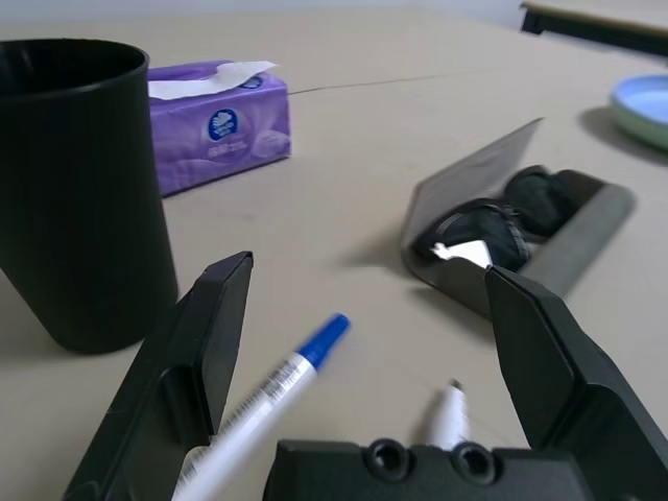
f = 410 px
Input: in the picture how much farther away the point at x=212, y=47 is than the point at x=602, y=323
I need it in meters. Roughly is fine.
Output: 0.39 meters
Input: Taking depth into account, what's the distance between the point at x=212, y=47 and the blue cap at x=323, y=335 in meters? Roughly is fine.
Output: 0.57 meters
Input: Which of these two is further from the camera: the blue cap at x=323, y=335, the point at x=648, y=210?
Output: the point at x=648, y=210
